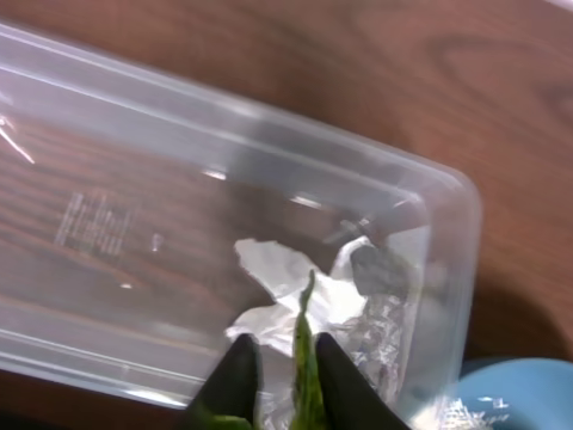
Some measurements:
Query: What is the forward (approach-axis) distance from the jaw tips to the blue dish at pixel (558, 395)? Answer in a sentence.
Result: In the pointing direction, the distance still to close between the jaws and the blue dish is 3.9 inches.
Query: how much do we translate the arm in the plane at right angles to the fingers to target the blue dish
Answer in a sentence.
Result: The in-plane displacement between the gripper axis and the blue dish amounts to 6.9 inches to the right and 5.5 inches down.
